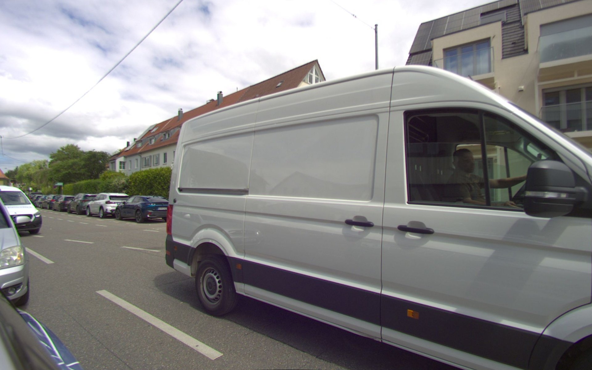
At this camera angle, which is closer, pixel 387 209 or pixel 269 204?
pixel 387 209

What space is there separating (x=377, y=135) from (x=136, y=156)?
52111mm

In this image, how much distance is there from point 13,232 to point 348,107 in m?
4.68

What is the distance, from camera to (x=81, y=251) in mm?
8054

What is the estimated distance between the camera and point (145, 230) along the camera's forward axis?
13.4m

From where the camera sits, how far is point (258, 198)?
3.22m

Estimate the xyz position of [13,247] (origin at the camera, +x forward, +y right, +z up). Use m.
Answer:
(3.79, -3.42, -0.75)

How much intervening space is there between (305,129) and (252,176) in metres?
0.81

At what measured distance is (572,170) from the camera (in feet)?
5.69

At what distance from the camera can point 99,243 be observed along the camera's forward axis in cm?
936

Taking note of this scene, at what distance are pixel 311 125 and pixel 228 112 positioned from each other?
4.33 feet

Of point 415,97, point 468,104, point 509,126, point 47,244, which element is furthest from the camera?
point 47,244

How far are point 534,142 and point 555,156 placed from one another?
0.44ft

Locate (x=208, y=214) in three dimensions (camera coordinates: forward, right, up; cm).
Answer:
(375, -101, -36)

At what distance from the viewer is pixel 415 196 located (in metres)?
2.25

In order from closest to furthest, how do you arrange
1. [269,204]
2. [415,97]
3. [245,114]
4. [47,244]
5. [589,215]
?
[589,215] < [415,97] < [269,204] < [245,114] < [47,244]

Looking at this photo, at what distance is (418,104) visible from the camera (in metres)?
2.32

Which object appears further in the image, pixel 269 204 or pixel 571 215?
pixel 269 204

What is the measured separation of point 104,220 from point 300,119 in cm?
1966

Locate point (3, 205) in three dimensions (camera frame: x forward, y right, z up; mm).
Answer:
(4507, -4222, -309)

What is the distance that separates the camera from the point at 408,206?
2257 mm

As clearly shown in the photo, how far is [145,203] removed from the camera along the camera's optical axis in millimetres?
16380

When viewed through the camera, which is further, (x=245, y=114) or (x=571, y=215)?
(x=245, y=114)
